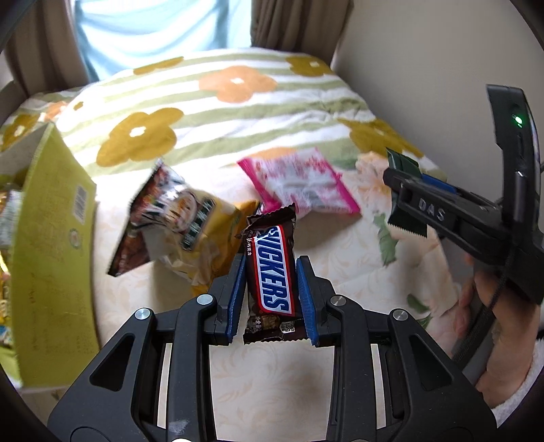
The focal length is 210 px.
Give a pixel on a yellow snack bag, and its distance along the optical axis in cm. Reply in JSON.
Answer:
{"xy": [176, 224], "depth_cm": 14.2}

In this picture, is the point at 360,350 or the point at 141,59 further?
the point at 141,59

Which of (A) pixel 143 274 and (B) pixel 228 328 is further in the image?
(A) pixel 143 274

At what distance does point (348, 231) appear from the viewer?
240 mm

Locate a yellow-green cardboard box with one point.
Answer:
(51, 254)

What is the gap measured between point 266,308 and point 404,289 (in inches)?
8.10

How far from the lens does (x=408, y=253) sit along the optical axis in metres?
0.230

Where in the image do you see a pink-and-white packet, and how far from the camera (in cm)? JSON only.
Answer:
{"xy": [302, 184], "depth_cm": 22.9}

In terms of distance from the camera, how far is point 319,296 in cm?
7.9

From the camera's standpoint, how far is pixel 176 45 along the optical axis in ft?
2.658

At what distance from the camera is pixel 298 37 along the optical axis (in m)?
0.950

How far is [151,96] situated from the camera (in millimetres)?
588

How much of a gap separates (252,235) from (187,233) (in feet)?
0.186

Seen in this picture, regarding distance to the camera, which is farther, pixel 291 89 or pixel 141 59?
pixel 141 59

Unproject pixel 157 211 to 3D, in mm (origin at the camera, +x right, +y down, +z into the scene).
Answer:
(-86, 2, 141)

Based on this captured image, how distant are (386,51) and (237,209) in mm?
1046

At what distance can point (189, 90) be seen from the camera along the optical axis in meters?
0.615

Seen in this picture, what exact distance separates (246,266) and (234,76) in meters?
0.802

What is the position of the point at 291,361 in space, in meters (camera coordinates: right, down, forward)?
(0.019, 0.147, 0.162)

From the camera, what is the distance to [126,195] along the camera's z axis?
384 mm
